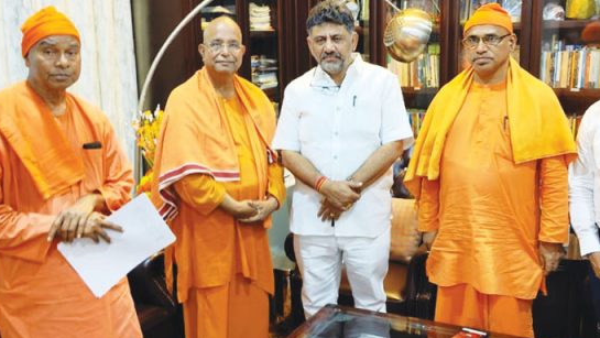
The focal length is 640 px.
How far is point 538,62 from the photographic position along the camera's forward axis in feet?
11.3

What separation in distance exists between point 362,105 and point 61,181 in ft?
3.65

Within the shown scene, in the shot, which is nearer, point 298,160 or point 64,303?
point 64,303

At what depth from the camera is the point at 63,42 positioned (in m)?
1.77

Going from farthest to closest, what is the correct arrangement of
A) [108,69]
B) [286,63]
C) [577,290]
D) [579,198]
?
[286,63] > [108,69] > [577,290] > [579,198]

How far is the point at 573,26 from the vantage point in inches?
136

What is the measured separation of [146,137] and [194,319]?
34.3 inches

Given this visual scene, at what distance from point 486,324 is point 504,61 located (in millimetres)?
932

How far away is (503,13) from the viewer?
2139 millimetres

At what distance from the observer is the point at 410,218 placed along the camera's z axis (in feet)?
9.68

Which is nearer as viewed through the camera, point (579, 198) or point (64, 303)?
point (64, 303)

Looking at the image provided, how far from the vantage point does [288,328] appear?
3303 millimetres

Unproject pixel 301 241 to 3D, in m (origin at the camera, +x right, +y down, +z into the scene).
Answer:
(0.00, 0.28, 2.48)

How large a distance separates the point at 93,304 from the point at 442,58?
257 cm

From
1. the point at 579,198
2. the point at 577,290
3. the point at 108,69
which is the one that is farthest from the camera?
the point at 108,69

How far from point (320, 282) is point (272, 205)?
0.36m

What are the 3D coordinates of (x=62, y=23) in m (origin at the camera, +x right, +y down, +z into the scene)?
(-0.65, -0.40, 1.77)

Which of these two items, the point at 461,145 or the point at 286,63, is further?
the point at 286,63

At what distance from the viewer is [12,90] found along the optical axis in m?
1.78

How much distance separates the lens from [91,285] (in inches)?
70.8

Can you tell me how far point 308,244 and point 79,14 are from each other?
1638mm

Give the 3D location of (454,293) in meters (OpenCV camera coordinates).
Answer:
(0.56, 0.45, 2.30)

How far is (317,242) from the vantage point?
245 centimetres
